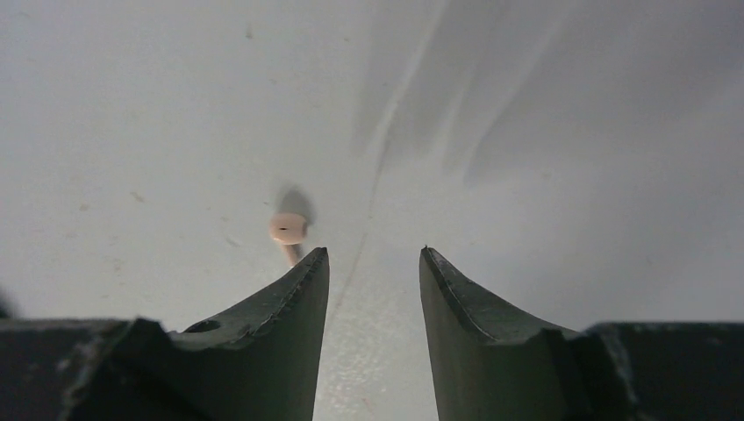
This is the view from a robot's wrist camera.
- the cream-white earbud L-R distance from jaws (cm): left: 4.2
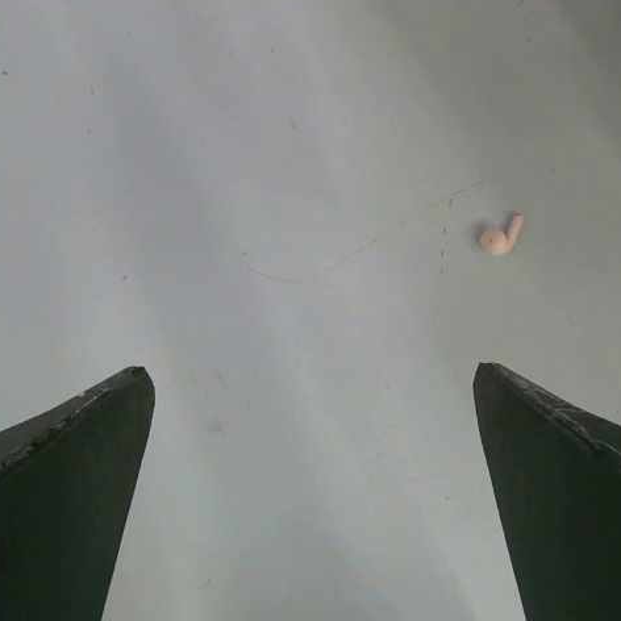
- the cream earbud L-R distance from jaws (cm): right: 11.1
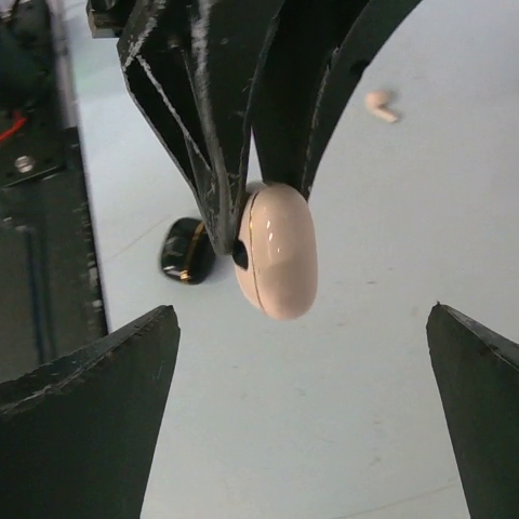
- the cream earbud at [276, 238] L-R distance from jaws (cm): left: 0.9
